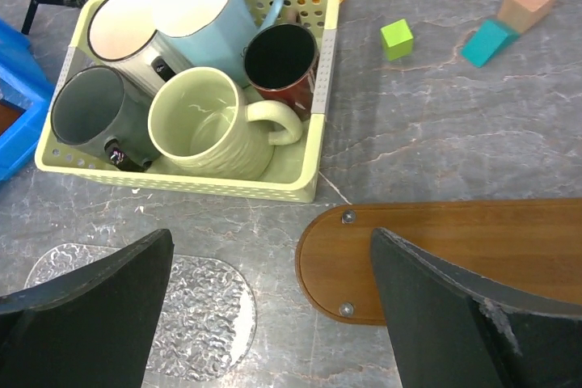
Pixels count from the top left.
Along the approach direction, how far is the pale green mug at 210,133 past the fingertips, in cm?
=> roughly 21.8 centimeters
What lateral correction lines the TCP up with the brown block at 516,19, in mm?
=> right: 226 millimeters
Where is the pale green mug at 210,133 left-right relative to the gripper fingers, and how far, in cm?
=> left: 6.9 centimeters
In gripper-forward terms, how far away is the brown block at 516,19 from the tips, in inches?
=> roughly 9.7 inches
